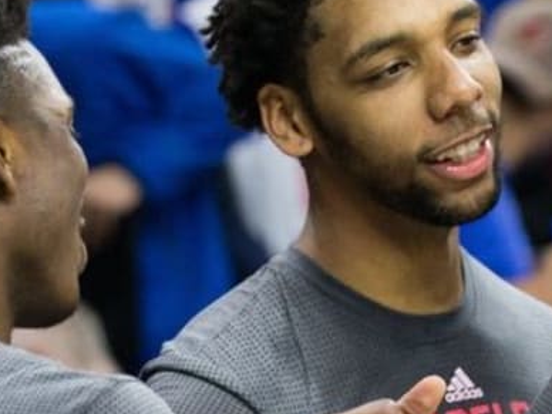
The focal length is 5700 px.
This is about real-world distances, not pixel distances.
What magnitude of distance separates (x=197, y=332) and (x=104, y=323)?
199 inches

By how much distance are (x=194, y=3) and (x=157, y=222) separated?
2.04m

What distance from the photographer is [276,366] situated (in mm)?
8720

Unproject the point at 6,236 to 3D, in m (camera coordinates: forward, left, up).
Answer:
(7.53, 0.36, -0.04)

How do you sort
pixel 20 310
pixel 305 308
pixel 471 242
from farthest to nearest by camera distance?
1. pixel 471 242
2. pixel 305 308
3. pixel 20 310

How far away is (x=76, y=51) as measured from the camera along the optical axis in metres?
13.7

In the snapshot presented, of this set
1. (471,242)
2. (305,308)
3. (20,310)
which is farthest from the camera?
(471,242)

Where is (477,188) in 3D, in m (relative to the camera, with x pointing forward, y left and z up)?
(9.06, -0.32, 0.03)

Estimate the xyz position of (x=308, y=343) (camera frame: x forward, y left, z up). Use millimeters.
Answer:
(8836, -50, -212)

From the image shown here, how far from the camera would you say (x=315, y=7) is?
9207 mm

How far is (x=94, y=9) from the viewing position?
45.7 ft

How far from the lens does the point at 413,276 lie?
30.0ft

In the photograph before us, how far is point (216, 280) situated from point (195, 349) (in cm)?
519

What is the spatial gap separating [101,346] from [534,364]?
4.30 metres

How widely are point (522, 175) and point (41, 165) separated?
23.3 ft

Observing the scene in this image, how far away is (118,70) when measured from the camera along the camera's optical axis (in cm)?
1378

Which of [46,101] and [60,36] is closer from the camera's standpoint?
[46,101]

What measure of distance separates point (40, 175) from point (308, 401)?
45.7 inches

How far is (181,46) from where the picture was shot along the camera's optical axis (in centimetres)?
1404

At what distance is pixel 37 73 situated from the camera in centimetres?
772

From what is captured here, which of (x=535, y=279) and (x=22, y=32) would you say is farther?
(x=535, y=279)

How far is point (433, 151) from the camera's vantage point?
9.03 metres

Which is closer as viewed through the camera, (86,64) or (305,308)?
(305,308)
